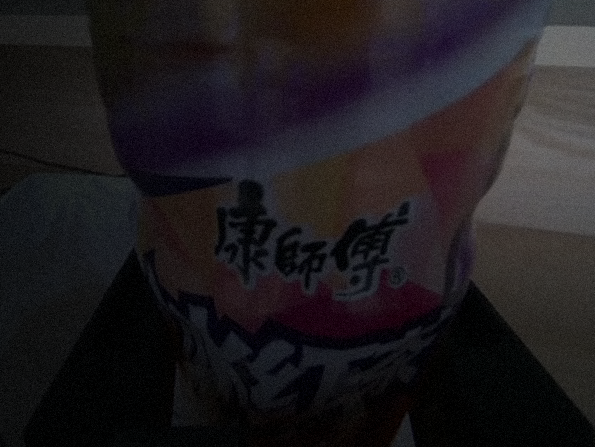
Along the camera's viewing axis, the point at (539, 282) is 0.337 meters out.
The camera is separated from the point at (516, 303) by 0.320 meters.
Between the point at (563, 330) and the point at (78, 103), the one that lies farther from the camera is the point at (78, 103).
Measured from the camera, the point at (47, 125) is 0.415 meters away.
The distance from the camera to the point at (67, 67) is 0.379 meters.
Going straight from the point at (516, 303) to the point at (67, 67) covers 0.392 meters.
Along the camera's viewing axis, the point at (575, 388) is 0.266 meters out.
